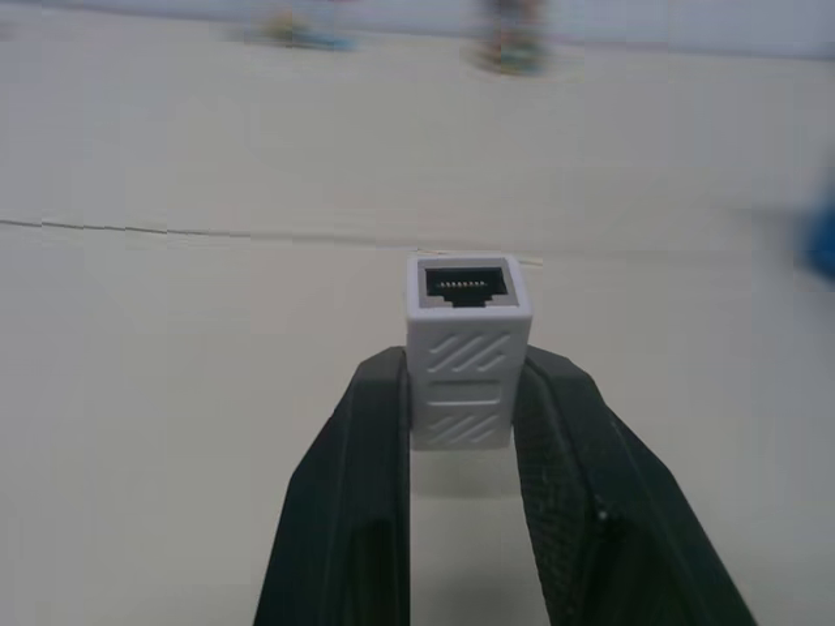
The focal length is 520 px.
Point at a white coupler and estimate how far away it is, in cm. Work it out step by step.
Location: (467, 342)
Edges: (406, 352), (525, 352)
Size in pixels = 525 - 406 = 119 px
Physical size ≈ 1.9 cm
Depth = focal length × physical size / size in pixels = 520 × 1.9 / 119 = 8.3 cm
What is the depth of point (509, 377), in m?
0.09
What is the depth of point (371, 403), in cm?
7.4
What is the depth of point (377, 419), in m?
0.07
